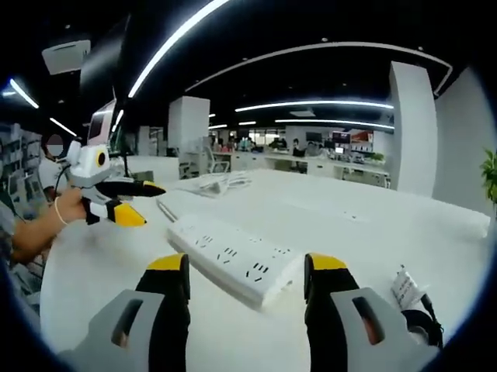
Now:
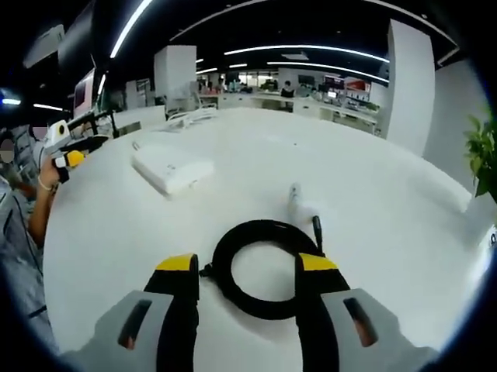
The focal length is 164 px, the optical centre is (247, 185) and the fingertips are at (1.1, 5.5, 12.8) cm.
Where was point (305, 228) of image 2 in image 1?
[415, 305]
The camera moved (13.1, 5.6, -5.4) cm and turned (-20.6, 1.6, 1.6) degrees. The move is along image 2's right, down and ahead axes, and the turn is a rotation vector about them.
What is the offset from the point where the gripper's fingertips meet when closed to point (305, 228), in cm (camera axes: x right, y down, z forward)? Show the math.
Same point in image 1: (415, 305)
Lens distortion: too large to triangulate
Depth ≈ 17.0 cm
Right of the camera ≈ 6.5 cm
Down from the camera ≈ 4.8 cm
Offset = (right, down, depth) − fingertips = (6.5, 4.8, 17.0) − (1.1, 5.5, 12.8) = (5.4, -0.7, 4.2) cm
Between the fingers? no
